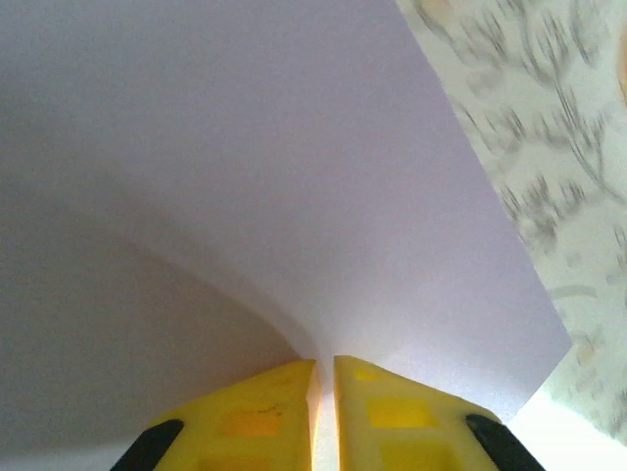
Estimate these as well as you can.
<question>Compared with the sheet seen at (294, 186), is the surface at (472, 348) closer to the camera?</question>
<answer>No.</answer>
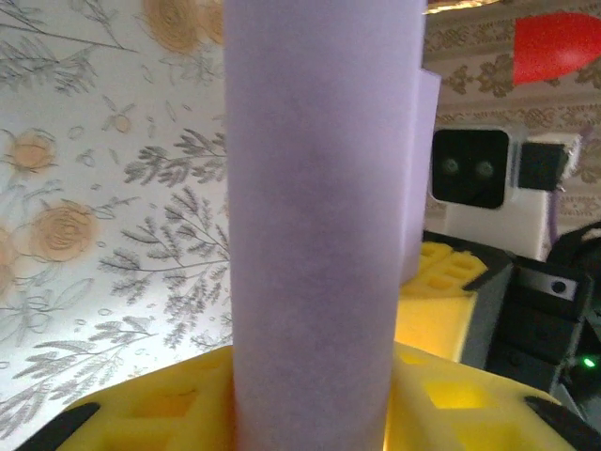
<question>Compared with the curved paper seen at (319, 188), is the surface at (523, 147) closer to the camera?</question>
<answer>No.</answer>
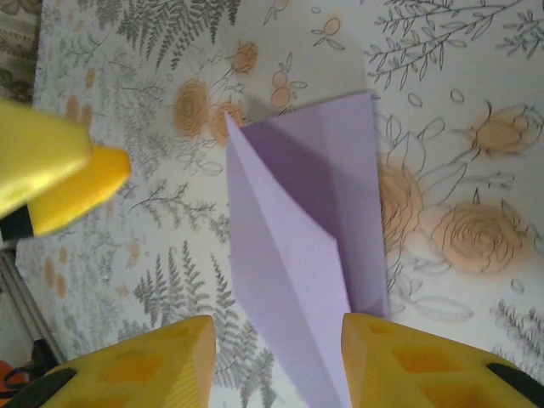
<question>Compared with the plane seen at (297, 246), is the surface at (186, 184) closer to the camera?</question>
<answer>No.</answer>
